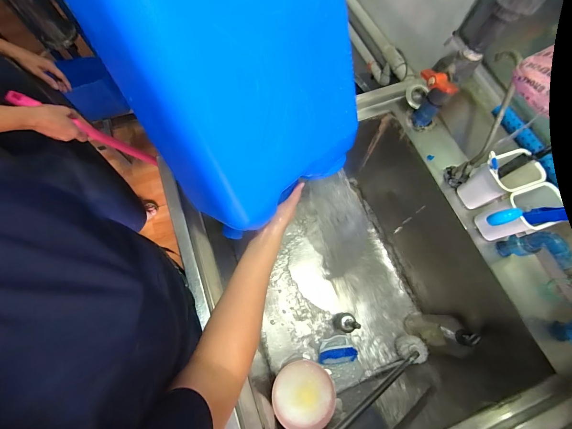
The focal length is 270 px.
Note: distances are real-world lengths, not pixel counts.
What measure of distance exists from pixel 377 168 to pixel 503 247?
60.3cm

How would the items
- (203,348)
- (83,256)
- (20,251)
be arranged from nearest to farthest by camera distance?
(20,251) < (83,256) < (203,348)

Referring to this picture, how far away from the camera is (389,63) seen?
819mm

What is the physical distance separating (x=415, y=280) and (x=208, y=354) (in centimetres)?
74.2

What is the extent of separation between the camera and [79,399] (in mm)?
171

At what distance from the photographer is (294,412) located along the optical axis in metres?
0.626

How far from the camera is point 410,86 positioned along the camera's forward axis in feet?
2.129

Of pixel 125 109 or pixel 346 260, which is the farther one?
pixel 125 109

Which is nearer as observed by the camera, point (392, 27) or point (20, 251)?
point (20, 251)

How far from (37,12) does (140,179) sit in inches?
29.03

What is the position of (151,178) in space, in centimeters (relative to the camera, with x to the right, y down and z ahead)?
(-73.8, -19.9, 147.0)

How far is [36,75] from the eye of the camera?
0.803m

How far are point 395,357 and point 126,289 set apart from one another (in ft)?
2.703

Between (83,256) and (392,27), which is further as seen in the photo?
(392,27)

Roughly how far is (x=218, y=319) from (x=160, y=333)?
159mm

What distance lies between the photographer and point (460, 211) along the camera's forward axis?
58.6 centimetres

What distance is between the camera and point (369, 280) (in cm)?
89.3

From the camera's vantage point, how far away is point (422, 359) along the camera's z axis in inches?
29.24

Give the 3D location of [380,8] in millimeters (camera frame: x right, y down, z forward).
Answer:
(310, -672, 873)

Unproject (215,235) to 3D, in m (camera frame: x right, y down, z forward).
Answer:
(-0.175, 0.053, 0.663)

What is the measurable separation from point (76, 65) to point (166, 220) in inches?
31.99

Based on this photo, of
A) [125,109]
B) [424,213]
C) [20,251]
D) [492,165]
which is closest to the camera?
[20,251]

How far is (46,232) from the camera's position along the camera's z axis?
0.211 meters
